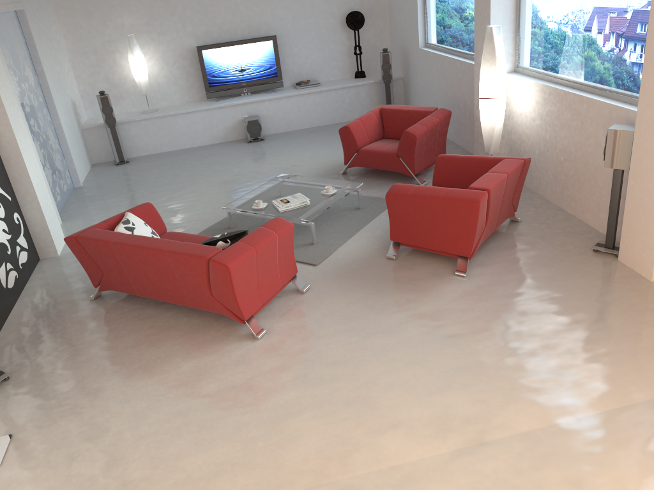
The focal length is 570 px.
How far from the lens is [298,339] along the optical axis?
4.33 meters

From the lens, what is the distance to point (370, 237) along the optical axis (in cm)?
578

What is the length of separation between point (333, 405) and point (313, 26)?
7949mm

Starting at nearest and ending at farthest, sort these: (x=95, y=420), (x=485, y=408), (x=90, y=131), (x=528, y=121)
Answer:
(x=485, y=408)
(x=95, y=420)
(x=528, y=121)
(x=90, y=131)

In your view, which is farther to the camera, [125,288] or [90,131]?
[90,131]

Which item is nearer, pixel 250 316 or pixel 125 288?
pixel 250 316

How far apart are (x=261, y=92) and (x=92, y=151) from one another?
3.02 metres

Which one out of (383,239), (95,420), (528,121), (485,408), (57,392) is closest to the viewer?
(485,408)

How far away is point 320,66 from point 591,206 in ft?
20.3

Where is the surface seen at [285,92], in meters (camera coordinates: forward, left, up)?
(9.83, 0.71, 2.65)

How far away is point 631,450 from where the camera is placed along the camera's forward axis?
307cm

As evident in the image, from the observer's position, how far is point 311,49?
10.1 meters

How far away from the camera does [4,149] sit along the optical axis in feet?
18.7

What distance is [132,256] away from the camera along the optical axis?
454cm

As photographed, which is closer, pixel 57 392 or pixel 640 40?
pixel 57 392

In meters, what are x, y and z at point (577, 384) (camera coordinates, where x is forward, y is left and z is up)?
(3.56, -1.57, -0.88)

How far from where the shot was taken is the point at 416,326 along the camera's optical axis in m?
4.32

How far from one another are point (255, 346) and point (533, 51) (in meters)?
4.34

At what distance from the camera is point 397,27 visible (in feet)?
32.1

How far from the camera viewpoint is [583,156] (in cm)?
537

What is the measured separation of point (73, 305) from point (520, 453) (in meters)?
4.04

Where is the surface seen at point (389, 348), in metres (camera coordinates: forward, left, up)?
(4.11, -0.46, -0.75)

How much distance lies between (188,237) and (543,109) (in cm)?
383
